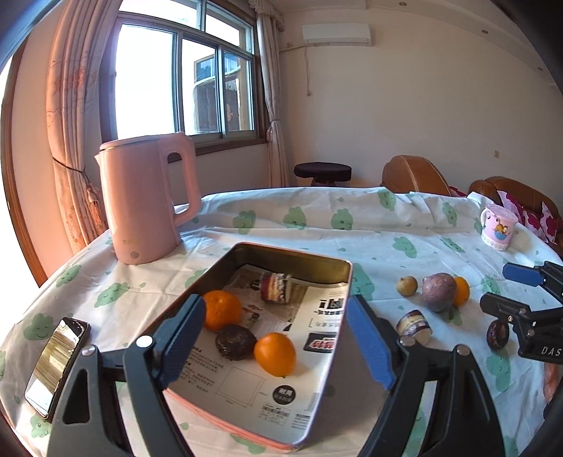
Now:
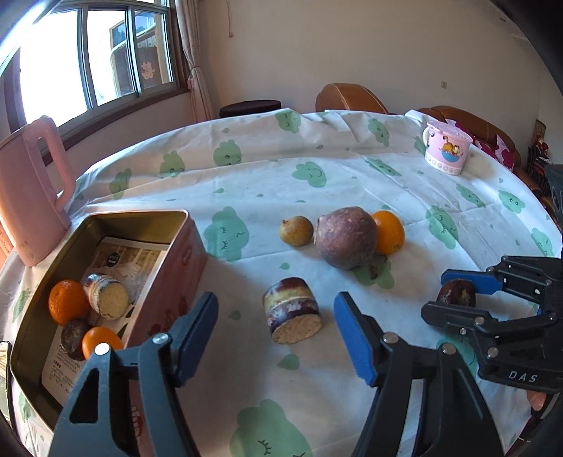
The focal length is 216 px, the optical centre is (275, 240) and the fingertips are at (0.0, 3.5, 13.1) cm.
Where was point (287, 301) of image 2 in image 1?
[418, 321]
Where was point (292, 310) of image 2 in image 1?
[421, 325]
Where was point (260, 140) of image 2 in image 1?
[367, 213]
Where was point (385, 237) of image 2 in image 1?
[460, 293]
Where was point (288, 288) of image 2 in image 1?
[416, 315]
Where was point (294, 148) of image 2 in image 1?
[391, 224]
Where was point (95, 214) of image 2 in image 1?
[249, 244]
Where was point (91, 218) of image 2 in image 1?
[241, 245]
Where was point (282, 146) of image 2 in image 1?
[383, 221]
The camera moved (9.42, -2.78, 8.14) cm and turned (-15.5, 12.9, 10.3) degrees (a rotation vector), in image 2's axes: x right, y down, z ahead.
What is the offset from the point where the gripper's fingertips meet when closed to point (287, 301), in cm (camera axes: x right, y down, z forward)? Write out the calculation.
Same point in image 1: (418, 321)
Lens distortion: too large to triangulate
Depth ≈ 11.6 cm
Right of the camera = (x − centre x) × depth / focal length = (287 − 275) × 11.6 / 216 = 0.6 cm
Down from the camera = (y − centre y) × depth / focal length = (301 − 240) × 11.6 / 216 = 3.3 cm
From the fingertips = (right, down, depth) − fingertips = (0.6, 3.3, 11.6) − (0.0, 3.5, 13.1) = (0.6, -0.2, -1.5) cm
If I closed now, would that point be between the fingertips? yes
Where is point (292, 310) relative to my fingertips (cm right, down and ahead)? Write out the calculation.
Same point in image 1: (421, 325)
Lens distortion: too large to triangulate
Depth ≈ 11.1 cm
Right of the camera = (x − centre x) × depth / focal length = (292 − 275) × 11.1 / 216 = 0.9 cm
Down from the camera = (y − centre y) × depth / focal length = (310 − 240) × 11.1 / 216 = 3.6 cm
From the fingertips = (right, down, depth) − fingertips = (0.9, 3.6, 11.1) − (0.0, 3.5, 13.1) = (0.9, 0.1, -2.0) cm
If I closed now, would that point be between the fingertips? yes
